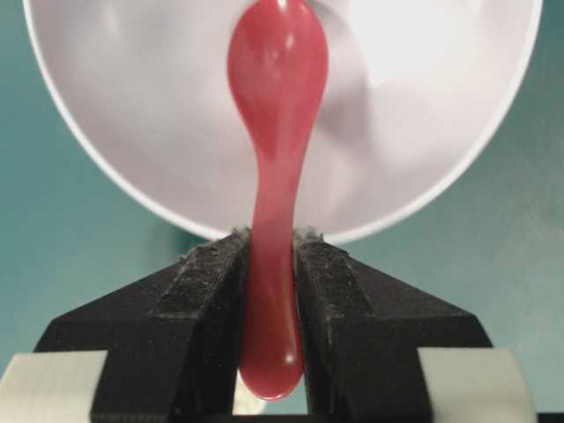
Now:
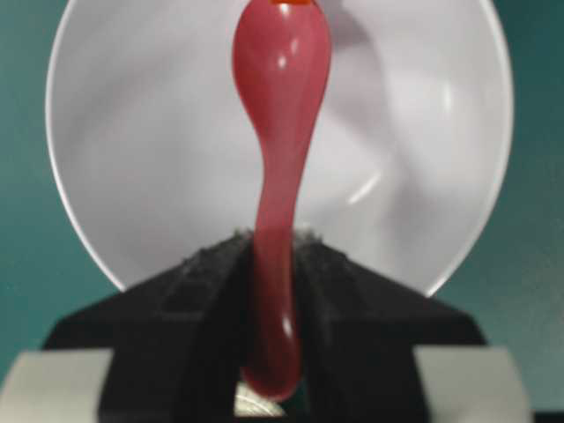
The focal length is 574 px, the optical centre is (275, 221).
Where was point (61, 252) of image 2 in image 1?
[33, 122]
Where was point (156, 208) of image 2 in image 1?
[142, 87]
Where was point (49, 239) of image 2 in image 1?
[20, 107]
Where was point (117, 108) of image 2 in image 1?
out of view
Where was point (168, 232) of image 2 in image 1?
[156, 113]
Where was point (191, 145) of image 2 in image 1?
[180, 18]
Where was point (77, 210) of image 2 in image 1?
[61, 87]
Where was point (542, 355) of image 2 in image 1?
[512, 252]
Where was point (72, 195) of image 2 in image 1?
[55, 70]
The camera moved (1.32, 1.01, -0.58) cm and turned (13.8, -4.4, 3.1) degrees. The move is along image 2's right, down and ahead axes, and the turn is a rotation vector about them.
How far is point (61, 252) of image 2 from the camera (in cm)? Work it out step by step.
In image 1: (33, 122)
Lens distortion: small
Corrected for the turn = (33, 122) rotated by (-13.8, 4.4, -3.1) degrees = (84, 274)
Shift in x = 84 - 61 = 23 px
Pixels from centre = 84 - 275 = -191 px
Depth = (focal length * move right - pixels from centre * move ahead) / shift = (574 * 1.32 - (-191) * (-0.58)) / 23 = (757.68 - 110.78) / 23 = 646.9 / 23 = 28.1 cm
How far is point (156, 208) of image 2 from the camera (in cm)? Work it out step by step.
In image 1: (142, 87)
Lens distortion: small
Corrected for the turn = (142, 87) rotated by (-13.8, 4.4, -3.1) degrees = (187, 234)
Shift in x = 187 - 156 = 31 px
Pixels from centre = 187 - 275 = -88 px
Depth = (focal length * move right - pixels from centre * move ahead) / shift = (574 * 1.32 - (-88) * (-0.58)) / 31 = (757.68 - 51.04) / 31 = 706.64 / 31 = 22.8 cm
